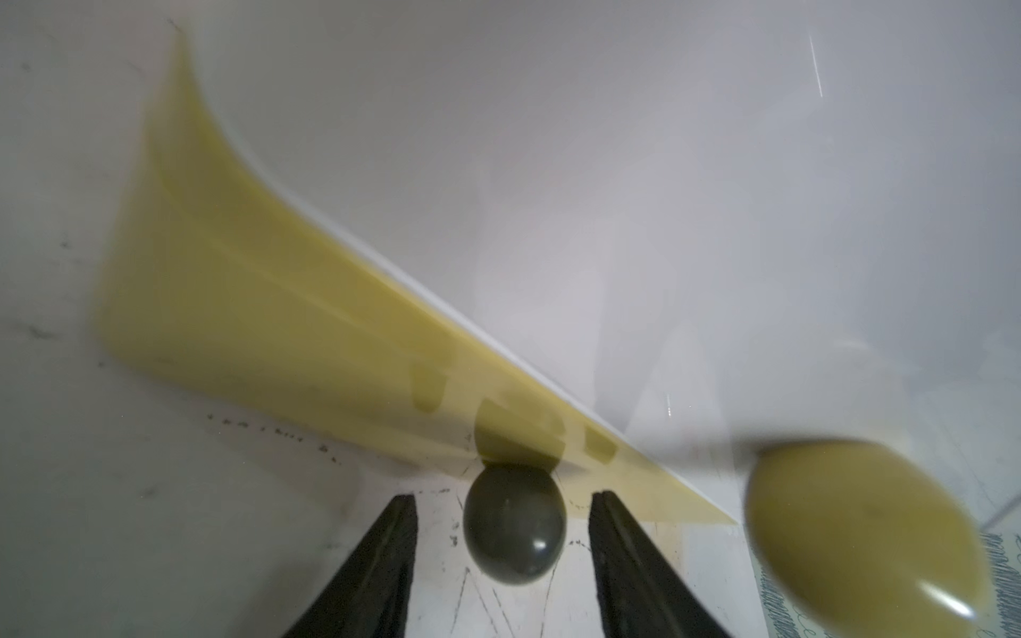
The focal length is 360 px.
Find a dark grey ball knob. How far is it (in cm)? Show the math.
Pixel: (517, 525)
Edge pixels: (463, 524), (566, 524)
Size in the image = 566 - 463 = 103 px
True size ≈ 2.7 cm
Depth = focal length × true size / size in the image = 360 × 2.7 / 103 = 9.4 cm
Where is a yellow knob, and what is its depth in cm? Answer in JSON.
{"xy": [862, 525], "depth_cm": 4.9}
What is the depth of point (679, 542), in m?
0.292
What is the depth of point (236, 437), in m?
0.083
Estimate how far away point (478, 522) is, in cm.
8.9
